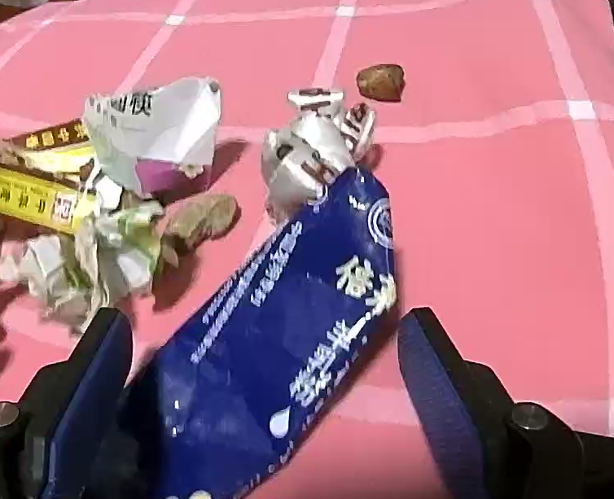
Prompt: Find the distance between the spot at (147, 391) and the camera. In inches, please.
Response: Maybe 4.2 inches.

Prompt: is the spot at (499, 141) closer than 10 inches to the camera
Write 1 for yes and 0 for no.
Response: 1

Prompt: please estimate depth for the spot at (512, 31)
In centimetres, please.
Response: 19.3 centimetres, roughly.

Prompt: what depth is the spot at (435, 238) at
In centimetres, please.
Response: I'd estimate 14.4 centimetres.

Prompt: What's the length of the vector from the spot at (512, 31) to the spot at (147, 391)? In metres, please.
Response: I get 0.200 metres.

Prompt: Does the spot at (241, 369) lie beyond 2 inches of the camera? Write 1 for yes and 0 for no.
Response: 1

